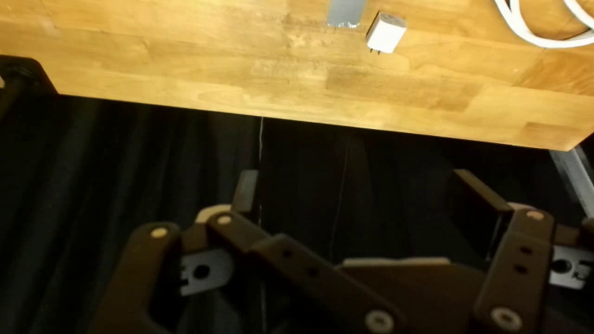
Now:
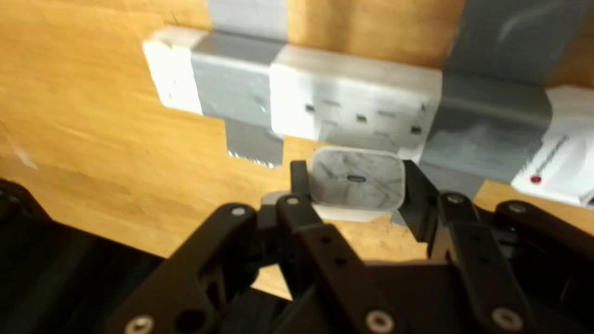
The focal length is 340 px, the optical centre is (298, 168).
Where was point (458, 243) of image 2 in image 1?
on the gripper
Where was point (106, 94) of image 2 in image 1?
out of view
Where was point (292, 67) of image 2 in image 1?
out of view
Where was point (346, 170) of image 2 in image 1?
out of view
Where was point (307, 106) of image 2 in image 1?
out of view
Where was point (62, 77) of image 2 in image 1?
out of view
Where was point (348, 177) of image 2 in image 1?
out of view
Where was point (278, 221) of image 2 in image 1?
on the gripper
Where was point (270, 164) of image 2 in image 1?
out of view
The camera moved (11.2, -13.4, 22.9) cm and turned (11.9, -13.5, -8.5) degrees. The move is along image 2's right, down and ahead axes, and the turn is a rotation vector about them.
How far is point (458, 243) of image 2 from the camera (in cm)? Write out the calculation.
Match in image 1: it moves with the camera, so can't triangulate
Depth by eye: about 9.0 cm
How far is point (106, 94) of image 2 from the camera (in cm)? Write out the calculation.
Match in image 1: out of view, so can't triangulate
Depth by eye: about 28.9 cm
